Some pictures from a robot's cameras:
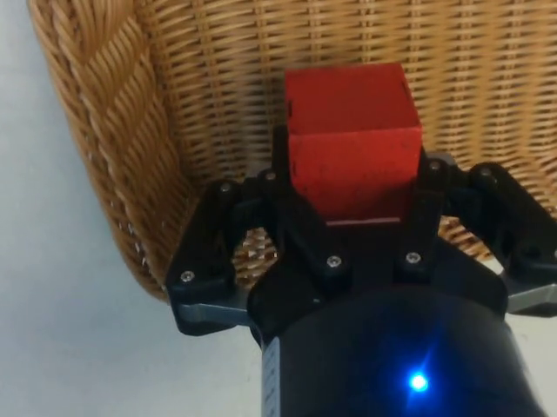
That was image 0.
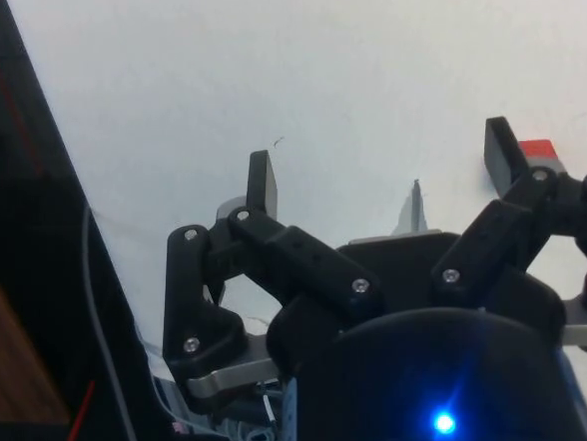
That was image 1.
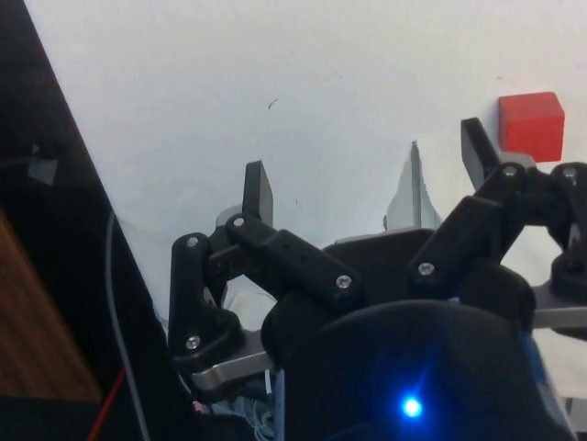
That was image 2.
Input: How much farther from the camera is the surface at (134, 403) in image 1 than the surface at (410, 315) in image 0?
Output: 97.9 centimeters
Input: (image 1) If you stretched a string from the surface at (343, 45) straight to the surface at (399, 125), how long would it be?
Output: around 10.2 centimeters
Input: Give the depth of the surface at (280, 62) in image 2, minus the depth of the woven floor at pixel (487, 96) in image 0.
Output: 27.5 centimeters
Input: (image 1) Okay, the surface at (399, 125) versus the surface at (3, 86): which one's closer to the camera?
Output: the surface at (399, 125)
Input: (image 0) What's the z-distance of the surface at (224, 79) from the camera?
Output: around 26.2 centimeters
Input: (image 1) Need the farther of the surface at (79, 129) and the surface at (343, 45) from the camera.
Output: the surface at (79, 129)
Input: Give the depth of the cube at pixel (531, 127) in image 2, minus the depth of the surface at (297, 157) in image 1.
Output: -15.0 centimeters
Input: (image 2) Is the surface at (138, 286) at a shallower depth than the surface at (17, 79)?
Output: yes
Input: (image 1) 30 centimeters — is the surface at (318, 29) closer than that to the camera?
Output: no
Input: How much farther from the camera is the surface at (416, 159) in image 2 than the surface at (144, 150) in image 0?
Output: 34.9 centimeters
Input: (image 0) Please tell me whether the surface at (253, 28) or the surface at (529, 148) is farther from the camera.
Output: the surface at (529, 148)
